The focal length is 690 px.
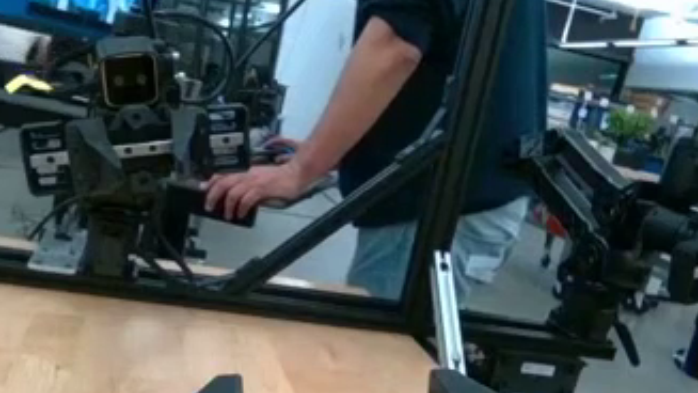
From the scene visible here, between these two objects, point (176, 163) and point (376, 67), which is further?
point (376, 67)

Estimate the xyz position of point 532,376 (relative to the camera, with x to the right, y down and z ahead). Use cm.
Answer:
(22.2, 22.1, 85.4)

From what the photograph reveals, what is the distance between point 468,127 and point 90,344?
0.45m

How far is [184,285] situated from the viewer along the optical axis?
734 millimetres

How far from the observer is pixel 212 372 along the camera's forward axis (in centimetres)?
57.9

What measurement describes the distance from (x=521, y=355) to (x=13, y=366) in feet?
1.93

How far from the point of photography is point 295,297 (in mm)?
794

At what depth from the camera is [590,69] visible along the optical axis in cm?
551.6

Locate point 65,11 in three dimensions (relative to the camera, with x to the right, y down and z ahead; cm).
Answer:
(-57.3, -37.2, 137.8)

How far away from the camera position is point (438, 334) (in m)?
0.75

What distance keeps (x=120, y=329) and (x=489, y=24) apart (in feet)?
1.61

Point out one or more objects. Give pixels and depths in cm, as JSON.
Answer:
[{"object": "person", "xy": [432, 56], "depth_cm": 96.6}]

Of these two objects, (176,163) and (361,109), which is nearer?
(176,163)

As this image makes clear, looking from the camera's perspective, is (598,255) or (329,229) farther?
(598,255)

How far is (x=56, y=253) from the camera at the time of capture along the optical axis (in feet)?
2.42

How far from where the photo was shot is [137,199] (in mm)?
715

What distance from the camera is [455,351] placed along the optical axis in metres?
0.73

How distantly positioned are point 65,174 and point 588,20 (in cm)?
548.8
